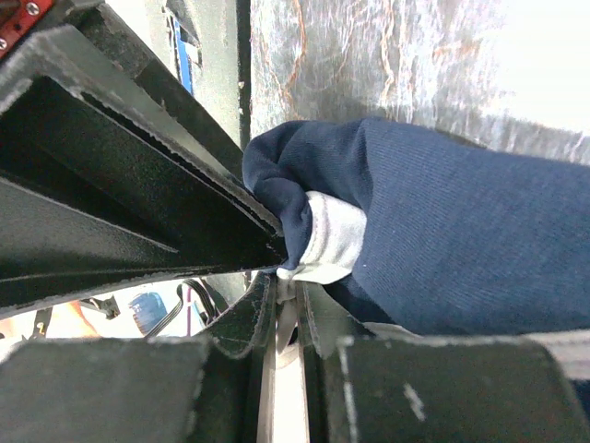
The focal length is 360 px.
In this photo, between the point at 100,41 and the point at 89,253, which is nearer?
the point at 89,253

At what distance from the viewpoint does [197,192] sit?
86 millimetres

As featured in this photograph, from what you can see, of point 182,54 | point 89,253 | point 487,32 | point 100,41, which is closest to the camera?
point 487,32

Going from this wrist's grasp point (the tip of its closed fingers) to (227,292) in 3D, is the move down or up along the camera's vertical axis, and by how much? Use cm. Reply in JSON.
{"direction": "down", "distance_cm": 3.4}

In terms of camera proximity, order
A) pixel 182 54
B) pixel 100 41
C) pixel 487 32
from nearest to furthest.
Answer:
pixel 487 32
pixel 100 41
pixel 182 54

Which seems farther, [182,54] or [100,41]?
[182,54]

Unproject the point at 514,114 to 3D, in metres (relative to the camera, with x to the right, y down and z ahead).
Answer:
(0.041, -0.020, 0.065)

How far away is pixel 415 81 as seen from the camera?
81mm

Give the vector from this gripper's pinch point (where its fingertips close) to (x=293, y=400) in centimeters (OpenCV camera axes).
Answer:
(0.2, 6.8, 3.1)

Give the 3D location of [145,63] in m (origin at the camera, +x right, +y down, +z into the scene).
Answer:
(-0.048, -0.052, 0.116)

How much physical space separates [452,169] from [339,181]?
0.03 m

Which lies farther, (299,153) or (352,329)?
(299,153)

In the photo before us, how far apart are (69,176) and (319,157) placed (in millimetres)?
61

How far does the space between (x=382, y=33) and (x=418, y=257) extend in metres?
0.05

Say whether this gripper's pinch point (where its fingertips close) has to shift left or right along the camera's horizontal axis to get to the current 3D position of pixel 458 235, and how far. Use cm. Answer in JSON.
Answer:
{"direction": "right", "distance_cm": 3.7}

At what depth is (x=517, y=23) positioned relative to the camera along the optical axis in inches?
2.37

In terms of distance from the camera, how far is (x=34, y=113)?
0.208ft

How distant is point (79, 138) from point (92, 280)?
0.04m

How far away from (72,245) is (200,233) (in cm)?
2.9

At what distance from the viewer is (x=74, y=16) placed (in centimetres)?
9.0

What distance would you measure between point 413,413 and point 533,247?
48 millimetres

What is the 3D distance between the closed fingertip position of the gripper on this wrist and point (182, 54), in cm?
12.8

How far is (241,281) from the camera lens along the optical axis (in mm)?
246

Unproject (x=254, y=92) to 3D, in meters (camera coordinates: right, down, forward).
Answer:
(-0.015, -0.052, 0.144)

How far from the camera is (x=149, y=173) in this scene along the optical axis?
0.259 feet

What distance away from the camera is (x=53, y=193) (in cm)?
7.0

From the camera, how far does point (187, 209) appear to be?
88mm
